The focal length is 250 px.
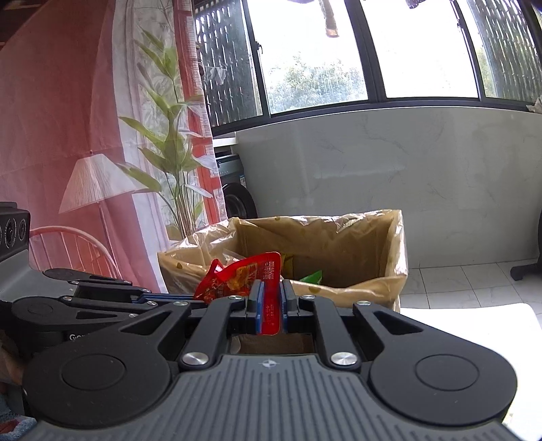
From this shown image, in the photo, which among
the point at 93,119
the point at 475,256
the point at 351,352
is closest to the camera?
the point at 351,352

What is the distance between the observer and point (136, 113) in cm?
61.3

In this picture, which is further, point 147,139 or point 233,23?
point 233,23

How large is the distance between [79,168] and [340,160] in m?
1.286

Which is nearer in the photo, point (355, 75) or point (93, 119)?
point (93, 119)

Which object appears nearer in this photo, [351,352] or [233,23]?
[351,352]

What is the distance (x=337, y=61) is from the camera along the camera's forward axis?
131.5cm

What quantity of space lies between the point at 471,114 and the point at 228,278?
1.574 m

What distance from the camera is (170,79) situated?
0.709 metres

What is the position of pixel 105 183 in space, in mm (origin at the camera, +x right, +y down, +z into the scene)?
(-427, -109, 552)

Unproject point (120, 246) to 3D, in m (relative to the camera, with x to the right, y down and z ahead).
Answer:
(-0.405, 0.059, 0.596)

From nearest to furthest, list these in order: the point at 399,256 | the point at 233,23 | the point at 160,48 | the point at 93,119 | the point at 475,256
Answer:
the point at 399,256 → the point at 93,119 → the point at 160,48 → the point at 475,256 → the point at 233,23

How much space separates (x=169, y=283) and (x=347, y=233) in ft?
0.873

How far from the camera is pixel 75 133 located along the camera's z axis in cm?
45.6

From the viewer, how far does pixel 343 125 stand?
131.8cm

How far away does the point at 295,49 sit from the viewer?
1364 mm

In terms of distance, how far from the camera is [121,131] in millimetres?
577

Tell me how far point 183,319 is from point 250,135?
5.236ft

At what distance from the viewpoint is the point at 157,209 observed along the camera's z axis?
70.7 centimetres

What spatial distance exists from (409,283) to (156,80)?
1.572 meters

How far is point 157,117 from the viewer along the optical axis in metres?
0.683

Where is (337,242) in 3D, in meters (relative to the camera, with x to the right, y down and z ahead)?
(0.103, 0.026, 0.374)

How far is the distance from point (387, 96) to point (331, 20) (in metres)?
0.606
